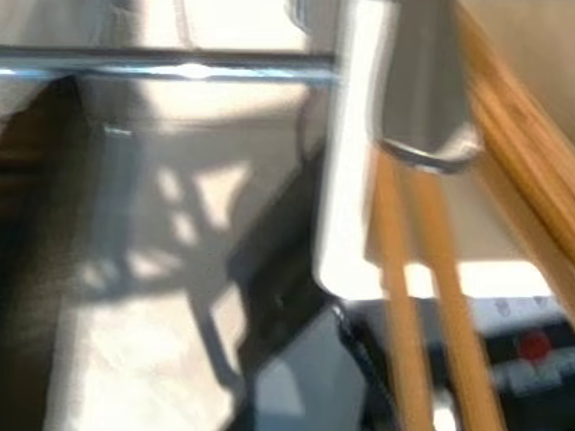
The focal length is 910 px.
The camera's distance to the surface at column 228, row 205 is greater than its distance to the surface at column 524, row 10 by 26.5 inches.
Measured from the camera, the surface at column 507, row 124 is 9.0 inches away.
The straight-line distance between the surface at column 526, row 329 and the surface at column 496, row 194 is 19.1 inches.
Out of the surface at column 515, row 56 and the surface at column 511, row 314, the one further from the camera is the surface at column 511, row 314.
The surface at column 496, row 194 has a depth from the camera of 9.0 inches.
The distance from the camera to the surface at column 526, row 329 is 27.0 inches.
